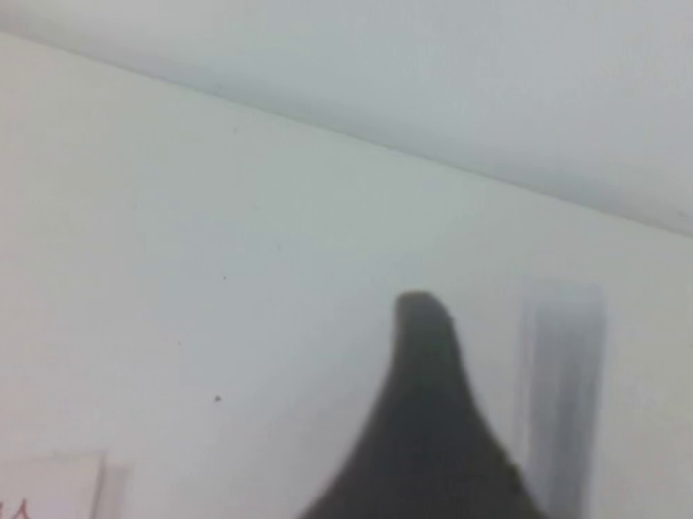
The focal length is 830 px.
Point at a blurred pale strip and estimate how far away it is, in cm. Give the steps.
Position in the image: (561, 388)
Edge pixels: (520, 398), (598, 403)
Apparent size = sqrt((598 - 520)^2 + (403 - 398)^2) = 78 px
Real size ≈ 3.2 cm
Depth = focal length * real size / apparent size = 830 * 3.2 / 78 = 34.1 cm
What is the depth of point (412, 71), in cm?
51.4
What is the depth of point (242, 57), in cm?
60.3
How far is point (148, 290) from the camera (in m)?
0.447
